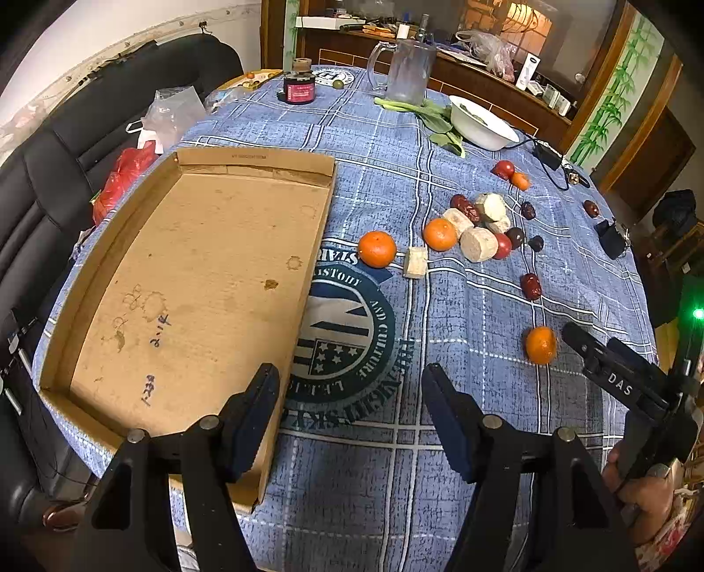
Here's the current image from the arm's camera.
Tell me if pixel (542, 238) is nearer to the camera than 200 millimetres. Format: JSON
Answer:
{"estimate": false}
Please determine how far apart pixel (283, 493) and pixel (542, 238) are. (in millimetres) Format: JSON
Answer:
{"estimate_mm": 414}
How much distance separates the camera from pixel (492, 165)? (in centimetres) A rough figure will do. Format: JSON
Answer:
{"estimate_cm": 37}
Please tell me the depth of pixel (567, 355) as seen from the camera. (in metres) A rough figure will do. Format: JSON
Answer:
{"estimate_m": 0.22}
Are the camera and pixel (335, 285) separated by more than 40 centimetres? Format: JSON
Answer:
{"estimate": false}
